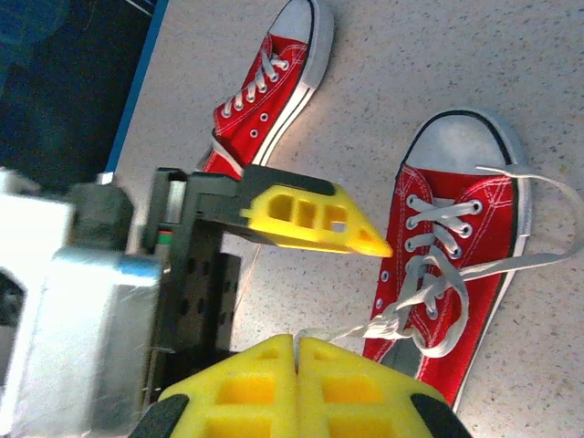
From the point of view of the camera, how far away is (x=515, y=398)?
231mm

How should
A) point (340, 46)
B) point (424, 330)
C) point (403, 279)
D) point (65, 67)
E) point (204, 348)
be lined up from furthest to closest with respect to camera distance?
point (65, 67) > point (340, 46) > point (403, 279) > point (424, 330) > point (204, 348)

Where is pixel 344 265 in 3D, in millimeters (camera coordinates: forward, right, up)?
(323, 46, -38)

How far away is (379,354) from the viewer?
0.255 m

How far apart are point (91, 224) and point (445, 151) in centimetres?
22.4

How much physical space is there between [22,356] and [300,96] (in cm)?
33.8

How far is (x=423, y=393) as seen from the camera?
0.062 m

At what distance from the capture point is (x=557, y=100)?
0.243 m

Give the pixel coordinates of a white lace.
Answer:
(339, 330)

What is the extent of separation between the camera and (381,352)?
253mm

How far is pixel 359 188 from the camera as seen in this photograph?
0.327 m

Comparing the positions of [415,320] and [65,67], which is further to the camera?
[65,67]

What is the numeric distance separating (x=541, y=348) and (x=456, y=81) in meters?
0.206

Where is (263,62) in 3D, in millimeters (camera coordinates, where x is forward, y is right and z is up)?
(371, -31, 167)

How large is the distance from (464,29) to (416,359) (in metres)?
0.261

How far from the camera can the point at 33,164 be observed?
60.0 centimetres

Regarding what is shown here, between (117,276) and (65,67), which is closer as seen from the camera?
(117,276)

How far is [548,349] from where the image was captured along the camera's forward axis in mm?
225
